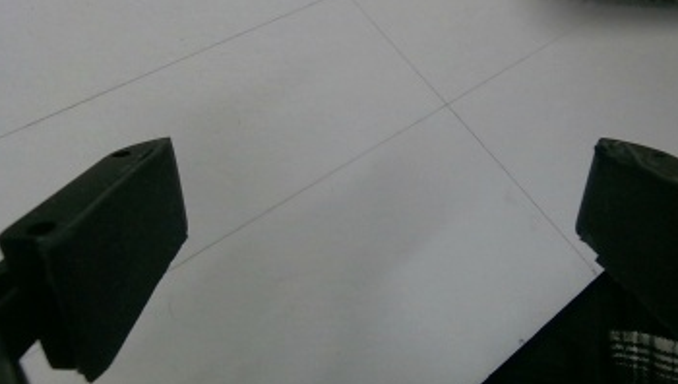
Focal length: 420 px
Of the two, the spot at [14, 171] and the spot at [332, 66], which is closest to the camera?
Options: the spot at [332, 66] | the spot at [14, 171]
the spot at [14, 171]
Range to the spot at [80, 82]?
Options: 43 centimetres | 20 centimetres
20 centimetres
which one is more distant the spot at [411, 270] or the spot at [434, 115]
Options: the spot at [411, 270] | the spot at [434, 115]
the spot at [434, 115]
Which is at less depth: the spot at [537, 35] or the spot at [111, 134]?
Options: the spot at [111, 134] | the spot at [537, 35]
the spot at [111, 134]
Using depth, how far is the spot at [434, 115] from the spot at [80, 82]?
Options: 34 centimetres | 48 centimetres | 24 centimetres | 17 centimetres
17 centimetres
